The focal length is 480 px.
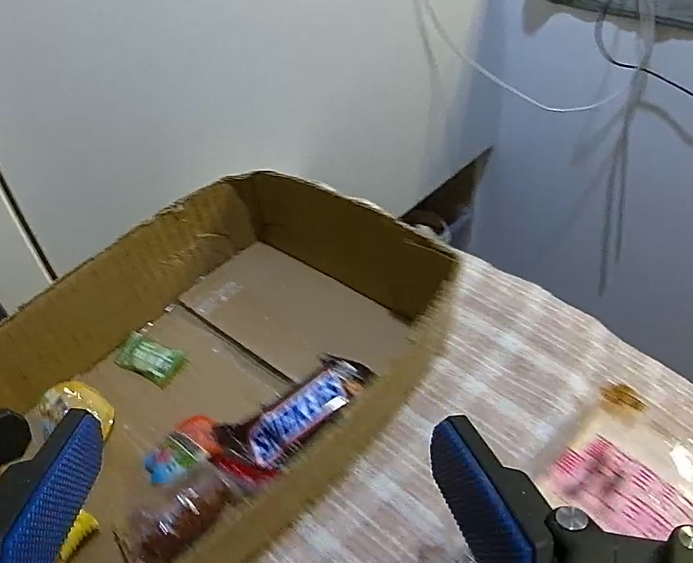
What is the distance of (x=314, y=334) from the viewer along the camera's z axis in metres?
0.274

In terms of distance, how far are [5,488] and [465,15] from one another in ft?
1.959

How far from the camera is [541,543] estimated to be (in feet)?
0.226

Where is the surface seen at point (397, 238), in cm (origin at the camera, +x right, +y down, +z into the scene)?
(2.8, -2.3, 25.6)

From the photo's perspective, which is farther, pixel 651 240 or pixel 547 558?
pixel 651 240

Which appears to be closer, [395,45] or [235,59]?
[235,59]

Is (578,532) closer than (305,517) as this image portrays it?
Yes

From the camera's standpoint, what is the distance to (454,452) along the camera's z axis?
0.104 meters

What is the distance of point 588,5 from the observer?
46.1 cm

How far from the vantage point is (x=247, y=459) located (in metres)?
0.193

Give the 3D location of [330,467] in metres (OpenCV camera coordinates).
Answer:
(-0.005, 0.080, 0.196)

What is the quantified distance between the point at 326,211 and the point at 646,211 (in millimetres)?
518

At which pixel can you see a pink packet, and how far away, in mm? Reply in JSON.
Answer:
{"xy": [616, 483], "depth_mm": 165}

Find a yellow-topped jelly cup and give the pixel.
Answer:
[75, 402]

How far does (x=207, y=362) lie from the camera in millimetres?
263

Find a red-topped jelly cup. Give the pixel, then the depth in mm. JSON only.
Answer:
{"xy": [183, 452], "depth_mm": 198}

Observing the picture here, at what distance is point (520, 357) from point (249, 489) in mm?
169

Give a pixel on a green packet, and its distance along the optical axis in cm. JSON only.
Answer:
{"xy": [150, 357], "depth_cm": 26.0}

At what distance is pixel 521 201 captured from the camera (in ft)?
2.371

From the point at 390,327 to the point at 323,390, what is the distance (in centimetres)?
7.2

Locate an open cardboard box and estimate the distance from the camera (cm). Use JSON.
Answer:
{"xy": [322, 468], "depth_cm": 18.6}

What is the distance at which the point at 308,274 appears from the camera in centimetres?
31.3
